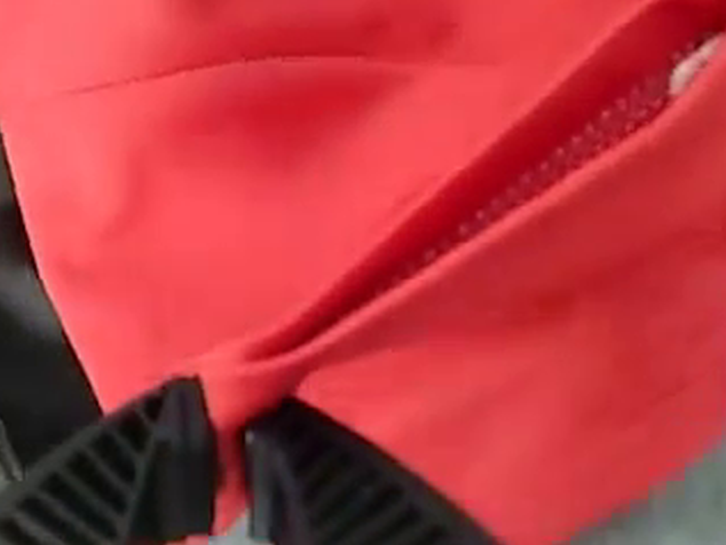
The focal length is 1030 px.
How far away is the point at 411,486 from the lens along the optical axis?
4.27 inches

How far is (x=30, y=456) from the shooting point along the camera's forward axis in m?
0.22

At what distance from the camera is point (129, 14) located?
17.6 cm

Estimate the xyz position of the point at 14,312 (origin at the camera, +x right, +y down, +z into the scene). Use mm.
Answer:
(-70, 8, 203)

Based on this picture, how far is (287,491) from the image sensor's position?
113 mm

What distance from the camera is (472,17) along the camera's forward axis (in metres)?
0.20

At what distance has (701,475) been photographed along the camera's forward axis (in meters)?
0.26

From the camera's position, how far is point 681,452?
247 mm

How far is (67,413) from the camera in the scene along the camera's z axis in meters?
0.22

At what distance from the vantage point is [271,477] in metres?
0.12
